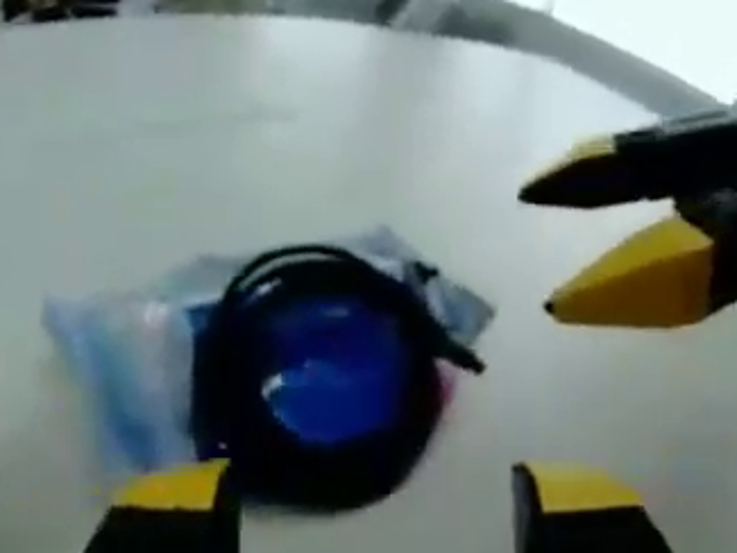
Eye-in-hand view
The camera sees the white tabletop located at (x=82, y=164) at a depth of 12.9 in.
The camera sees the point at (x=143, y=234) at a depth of 11.1 in.
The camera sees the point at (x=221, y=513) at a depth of 3.2 in.
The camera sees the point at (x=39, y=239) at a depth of 9.9 in.
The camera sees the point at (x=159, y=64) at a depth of 22.1 in.
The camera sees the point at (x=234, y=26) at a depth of 33.8 in.
